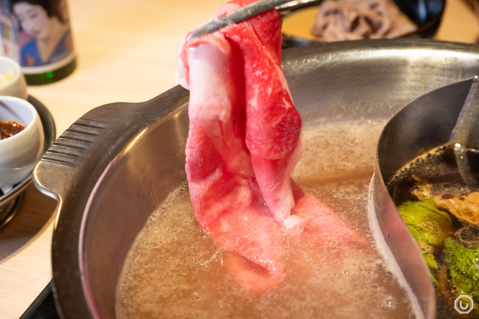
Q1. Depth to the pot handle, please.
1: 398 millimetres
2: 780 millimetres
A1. 1

